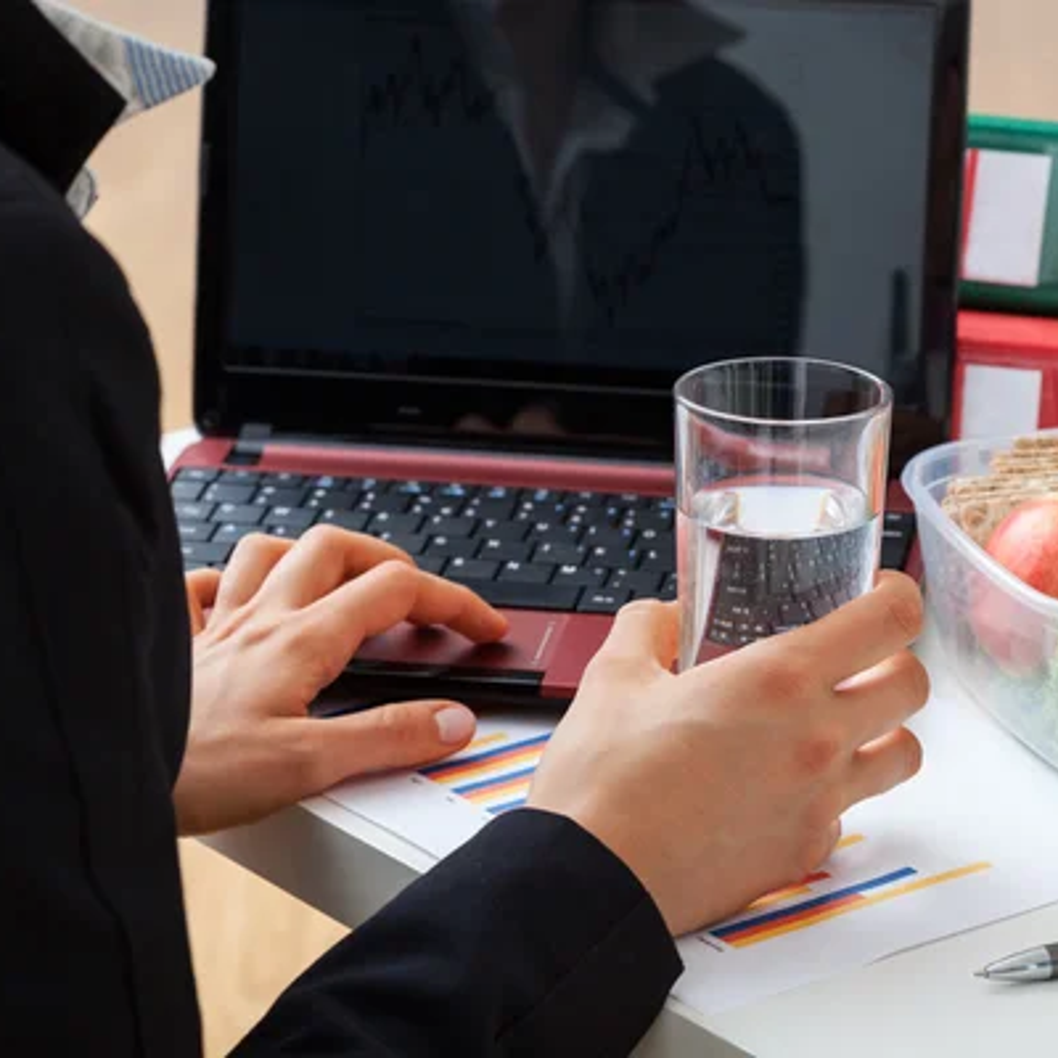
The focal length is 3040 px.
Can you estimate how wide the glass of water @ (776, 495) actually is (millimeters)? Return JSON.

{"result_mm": 65}

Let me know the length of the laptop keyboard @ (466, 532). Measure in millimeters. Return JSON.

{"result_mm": 275}

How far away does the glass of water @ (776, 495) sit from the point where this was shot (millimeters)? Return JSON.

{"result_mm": 953}

